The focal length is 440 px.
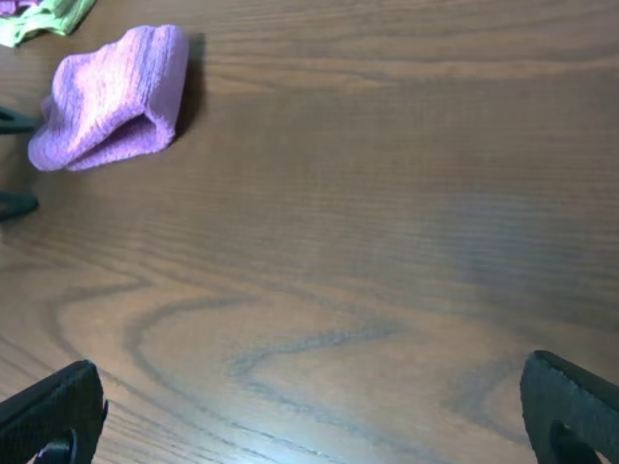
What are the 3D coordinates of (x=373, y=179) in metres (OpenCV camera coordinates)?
(0.045, -0.037, 0.306)

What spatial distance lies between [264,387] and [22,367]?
0.727 feet

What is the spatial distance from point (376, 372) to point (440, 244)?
88mm

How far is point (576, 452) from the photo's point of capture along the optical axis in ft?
0.234

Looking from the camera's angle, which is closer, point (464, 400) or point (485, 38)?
point (464, 400)

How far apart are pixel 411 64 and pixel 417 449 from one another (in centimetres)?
26.5

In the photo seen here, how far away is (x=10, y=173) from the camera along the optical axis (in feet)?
1.498

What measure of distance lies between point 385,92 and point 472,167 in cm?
9.2

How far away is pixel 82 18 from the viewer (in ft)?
1.715

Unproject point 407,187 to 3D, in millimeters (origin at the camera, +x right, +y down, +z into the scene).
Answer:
(66, -30, 295)

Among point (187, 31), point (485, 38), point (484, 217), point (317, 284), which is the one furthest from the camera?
point (187, 31)

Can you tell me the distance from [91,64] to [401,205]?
32.1 centimetres

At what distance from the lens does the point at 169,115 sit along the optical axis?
370 mm

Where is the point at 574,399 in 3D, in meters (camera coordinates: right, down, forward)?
(0.045, 0.029, 0.074)

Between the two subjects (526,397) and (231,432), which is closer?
(526,397)

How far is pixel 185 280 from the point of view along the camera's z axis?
0.328 m

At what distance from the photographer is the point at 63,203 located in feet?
1.339

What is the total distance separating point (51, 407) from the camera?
0.261 feet

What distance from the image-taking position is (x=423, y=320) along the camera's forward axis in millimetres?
260

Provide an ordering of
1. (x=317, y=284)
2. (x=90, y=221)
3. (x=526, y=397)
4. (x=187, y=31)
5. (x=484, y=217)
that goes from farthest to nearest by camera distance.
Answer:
(x=187, y=31)
(x=90, y=221)
(x=317, y=284)
(x=484, y=217)
(x=526, y=397)

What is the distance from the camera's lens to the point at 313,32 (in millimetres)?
381

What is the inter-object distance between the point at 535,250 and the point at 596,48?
0.149m

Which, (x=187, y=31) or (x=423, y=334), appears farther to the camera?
(x=187, y=31)
